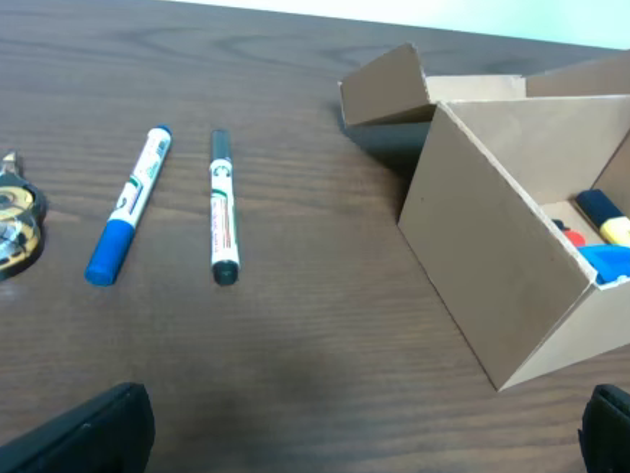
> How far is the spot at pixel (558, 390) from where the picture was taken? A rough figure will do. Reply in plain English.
The spot at pixel (558, 390) lies at roughly 25 centimeters from the camera.
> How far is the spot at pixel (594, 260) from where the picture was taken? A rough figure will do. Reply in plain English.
The spot at pixel (594, 260) lies at roughly 29 centimeters from the camera.
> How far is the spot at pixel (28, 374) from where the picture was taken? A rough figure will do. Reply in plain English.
The spot at pixel (28, 374) lies at roughly 23 centimeters from the camera.
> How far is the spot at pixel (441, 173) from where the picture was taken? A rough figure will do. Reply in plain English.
The spot at pixel (441, 173) lies at roughly 27 centimeters from the camera.
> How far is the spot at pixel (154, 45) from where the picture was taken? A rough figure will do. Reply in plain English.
The spot at pixel (154, 45) lies at roughly 47 centimeters from the camera.
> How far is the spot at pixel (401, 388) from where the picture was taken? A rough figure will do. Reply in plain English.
The spot at pixel (401, 388) lies at roughly 24 centimeters from the camera.
